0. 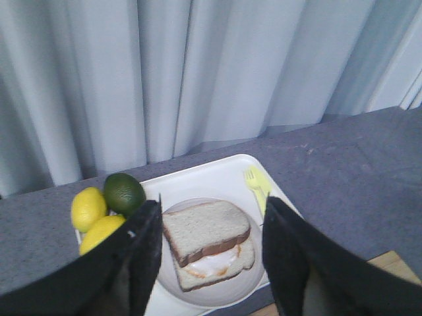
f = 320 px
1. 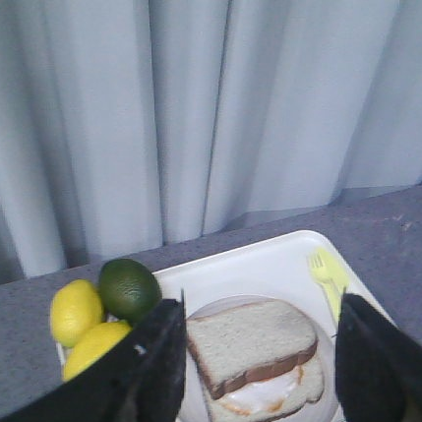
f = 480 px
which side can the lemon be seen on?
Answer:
left
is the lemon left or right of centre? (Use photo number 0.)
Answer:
left
